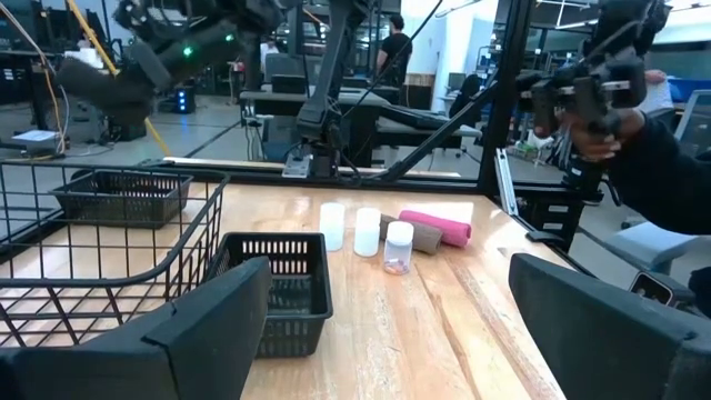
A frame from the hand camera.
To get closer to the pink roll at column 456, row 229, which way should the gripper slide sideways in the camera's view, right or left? Right
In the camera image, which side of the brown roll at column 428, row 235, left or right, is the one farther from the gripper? Right
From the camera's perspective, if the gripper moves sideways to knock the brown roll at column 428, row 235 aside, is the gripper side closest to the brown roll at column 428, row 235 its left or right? Right
